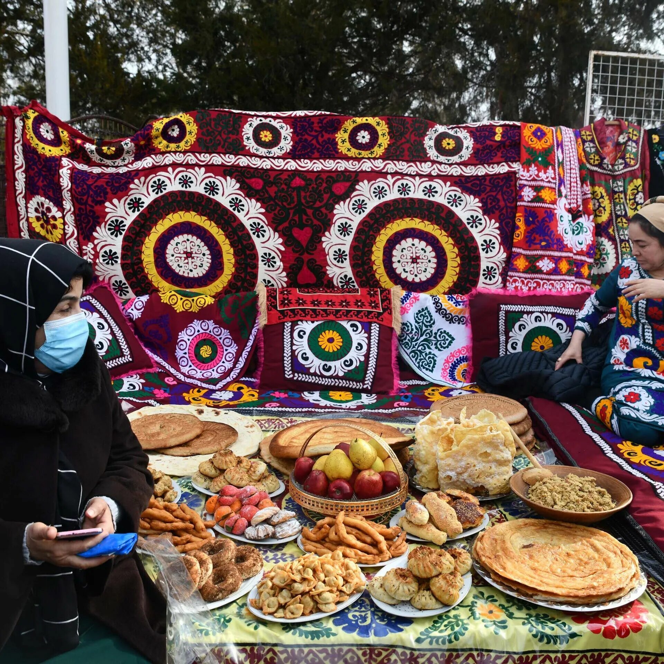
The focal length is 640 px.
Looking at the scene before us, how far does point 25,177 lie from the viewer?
4391mm

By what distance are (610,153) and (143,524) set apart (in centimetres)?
414

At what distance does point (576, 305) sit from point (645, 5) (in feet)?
15.3

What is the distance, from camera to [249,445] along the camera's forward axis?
2.93 m

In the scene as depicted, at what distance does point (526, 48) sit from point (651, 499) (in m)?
5.82

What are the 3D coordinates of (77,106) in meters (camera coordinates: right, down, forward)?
(-2.52, -2.23, 6.30)

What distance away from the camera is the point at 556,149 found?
457 cm

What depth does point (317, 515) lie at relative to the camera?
2350 mm

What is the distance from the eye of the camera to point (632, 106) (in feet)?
20.8

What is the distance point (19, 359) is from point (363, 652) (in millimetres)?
1184

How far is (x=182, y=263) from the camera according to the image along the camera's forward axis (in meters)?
4.57

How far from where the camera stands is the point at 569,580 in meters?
1.86

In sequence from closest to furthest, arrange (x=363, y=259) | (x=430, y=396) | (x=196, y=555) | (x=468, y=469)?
(x=196, y=555) < (x=468, y=469) < (x=430, y=396) < (x=363, y=259)

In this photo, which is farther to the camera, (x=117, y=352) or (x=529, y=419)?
(x=117, y=352)

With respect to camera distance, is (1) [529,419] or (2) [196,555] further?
(1) [529,419]

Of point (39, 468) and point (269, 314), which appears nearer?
point (39, 468)

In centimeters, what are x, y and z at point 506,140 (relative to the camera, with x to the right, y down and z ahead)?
(126, -139, 459)

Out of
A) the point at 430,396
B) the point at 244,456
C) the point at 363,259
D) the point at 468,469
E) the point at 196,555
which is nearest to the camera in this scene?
the point at 196,555

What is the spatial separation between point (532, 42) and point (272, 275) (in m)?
4.32

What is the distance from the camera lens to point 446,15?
6.79 metres

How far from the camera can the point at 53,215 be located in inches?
175

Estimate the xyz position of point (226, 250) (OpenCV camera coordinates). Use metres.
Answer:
(-0.76, -0.59, 4.57)

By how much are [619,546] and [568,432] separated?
1.12 m
